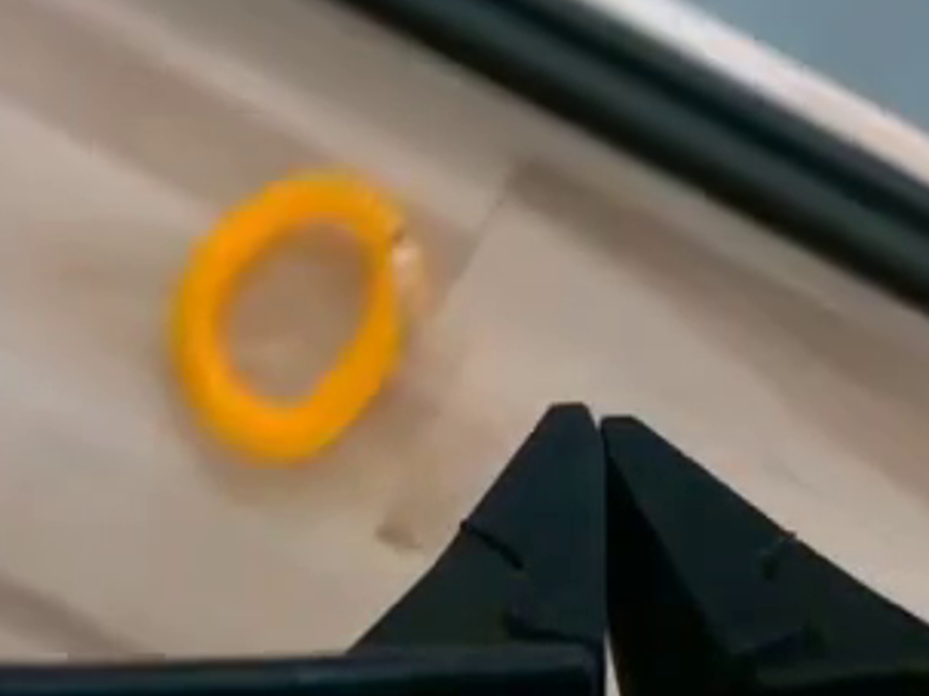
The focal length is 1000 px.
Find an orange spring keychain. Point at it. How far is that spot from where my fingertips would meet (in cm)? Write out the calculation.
Where the fingertips would meet: pixel (610, 455), depth ≈ 11.0 cm
Orange spring keychain: pixel (280, 430), depth ≈ 23.2 cm
Ahead = object depth - fingertip depth = 23.2 - 11.0 = 12.2 cm
Right of the fingertips ≈ -6.6 cm
Down from the fingertips ≈ 1.6 cm
Straight-line distance = sqrt(ahead^2 + right^2 + down^2) = sqrt(12.2^2 + (-6.6)^2 + 1.6^2) = 14.0 cm
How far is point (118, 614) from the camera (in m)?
0.219
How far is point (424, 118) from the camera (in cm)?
26.3
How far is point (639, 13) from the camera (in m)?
0.261
